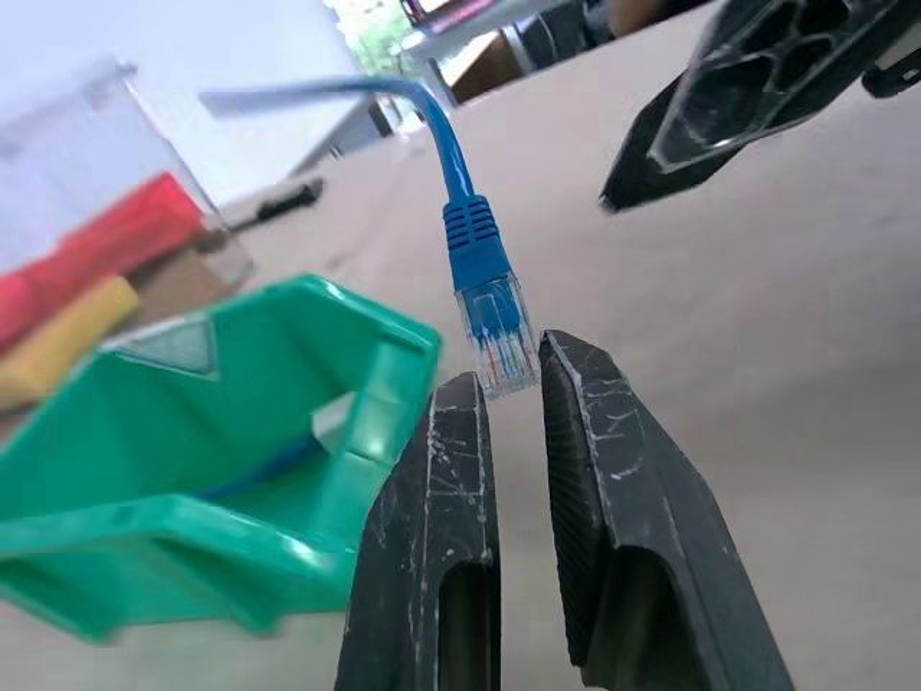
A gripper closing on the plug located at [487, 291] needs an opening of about 0.012m.
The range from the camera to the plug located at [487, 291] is 0.110m.
